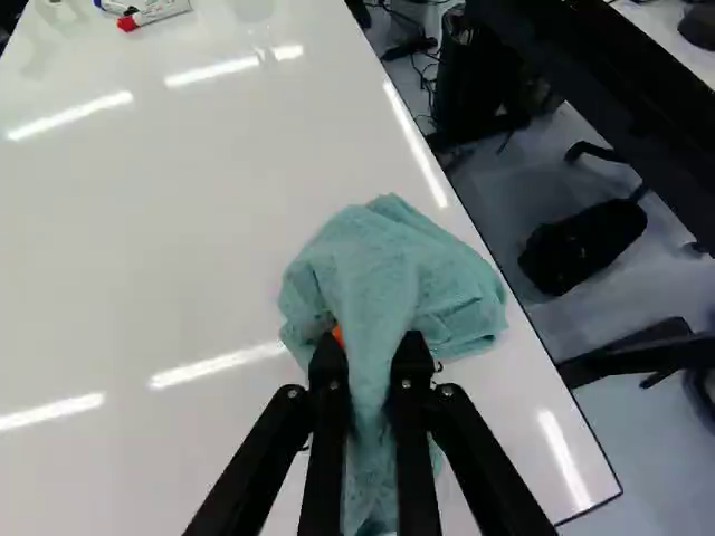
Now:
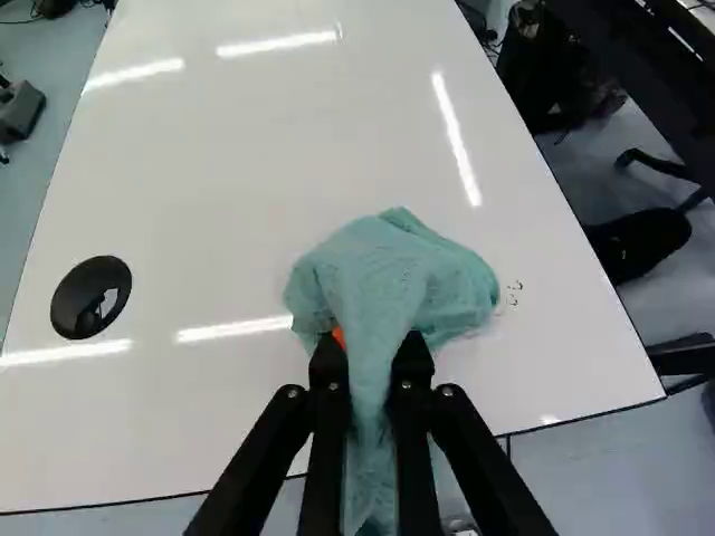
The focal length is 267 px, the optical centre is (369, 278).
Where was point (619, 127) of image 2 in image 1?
[565, 122]
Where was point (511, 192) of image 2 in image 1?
hidden
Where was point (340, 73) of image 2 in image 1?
[225, 116]
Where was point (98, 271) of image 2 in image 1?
out of view
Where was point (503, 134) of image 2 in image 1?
[410, 173]
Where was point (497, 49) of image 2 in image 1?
[437, 56]
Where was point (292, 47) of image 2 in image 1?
[172, 91]
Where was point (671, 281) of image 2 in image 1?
[634, 270]
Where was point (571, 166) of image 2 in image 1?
[523, 166]
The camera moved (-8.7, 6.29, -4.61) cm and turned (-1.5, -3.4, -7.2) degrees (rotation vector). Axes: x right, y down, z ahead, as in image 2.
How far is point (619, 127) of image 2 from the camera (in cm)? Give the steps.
Same point in image 1: (565, 122)
Lens distortion: too large to triangulate
Estimated depth ≈ 129.1 cm
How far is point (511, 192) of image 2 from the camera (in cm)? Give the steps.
Same point in image 1: hidden, so can't triangulate
Estimated depth ≈ 28.6 cm
